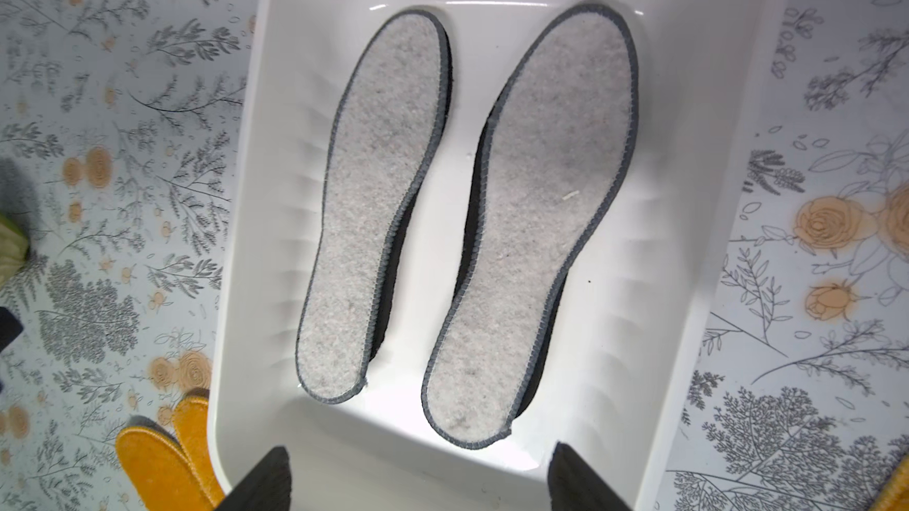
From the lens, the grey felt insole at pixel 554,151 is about 21 cm away.
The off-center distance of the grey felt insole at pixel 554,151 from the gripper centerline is 8 cm right.
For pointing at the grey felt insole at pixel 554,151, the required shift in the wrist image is up.
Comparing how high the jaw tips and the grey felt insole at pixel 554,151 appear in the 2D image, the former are lower.
